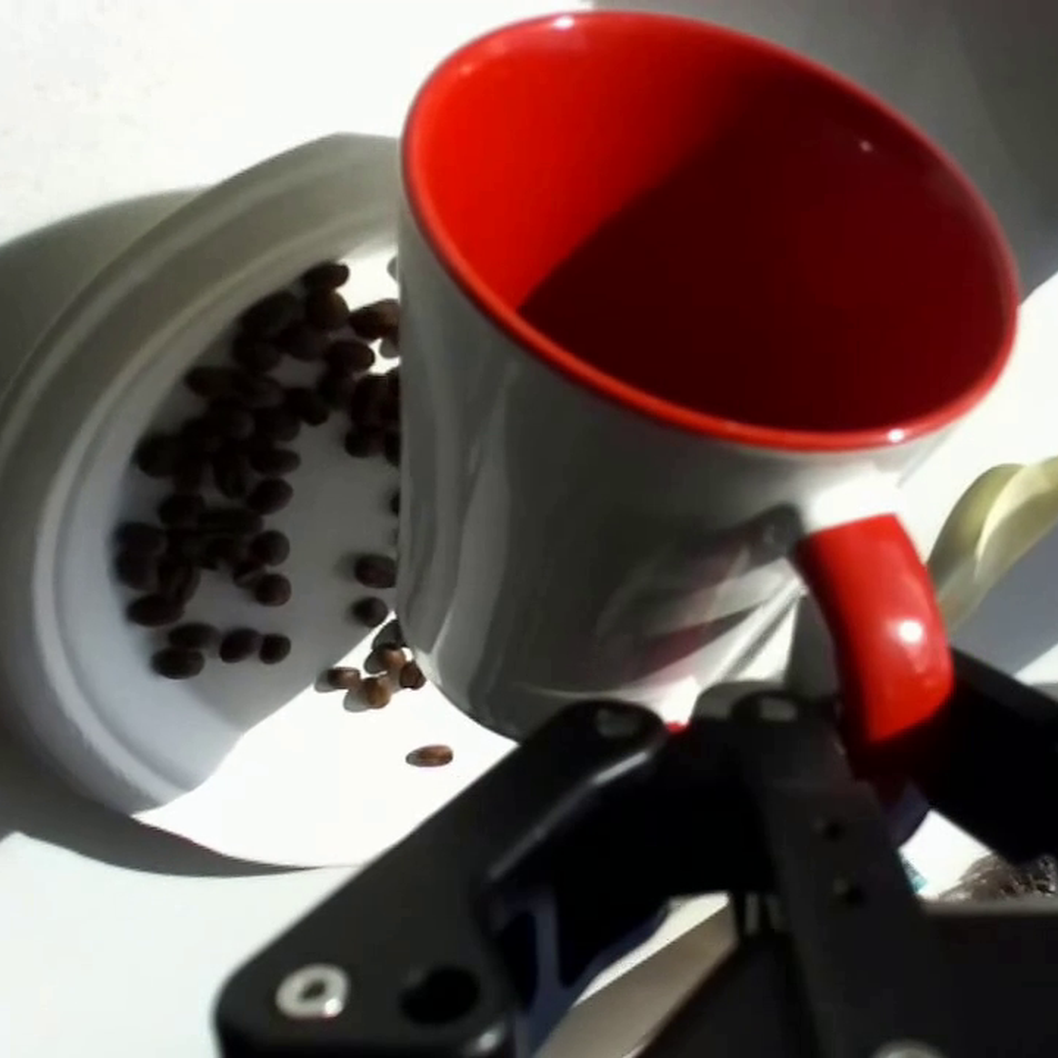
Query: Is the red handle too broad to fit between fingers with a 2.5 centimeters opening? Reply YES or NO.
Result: NO.
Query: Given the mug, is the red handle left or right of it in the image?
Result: right
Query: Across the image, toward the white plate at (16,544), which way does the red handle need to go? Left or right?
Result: left
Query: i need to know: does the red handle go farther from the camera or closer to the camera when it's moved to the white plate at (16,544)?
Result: farther
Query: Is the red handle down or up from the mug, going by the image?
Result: down
